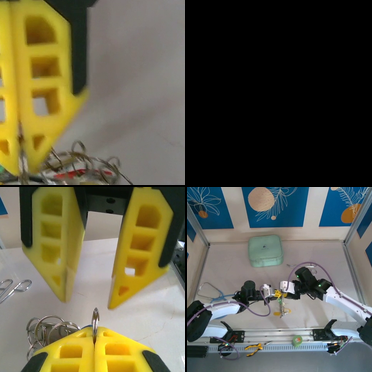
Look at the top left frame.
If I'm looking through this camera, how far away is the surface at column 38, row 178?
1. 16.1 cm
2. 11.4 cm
2. 11.4 cm
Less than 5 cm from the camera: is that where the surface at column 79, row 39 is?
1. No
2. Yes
1. No
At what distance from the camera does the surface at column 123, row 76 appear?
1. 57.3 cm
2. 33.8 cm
2. 33.8 cm
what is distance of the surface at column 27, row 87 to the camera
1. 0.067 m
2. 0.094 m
2. 0.094 m
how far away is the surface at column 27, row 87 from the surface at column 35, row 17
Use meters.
0.023 m
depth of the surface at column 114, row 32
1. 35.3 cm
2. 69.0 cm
1. 35.3 cm
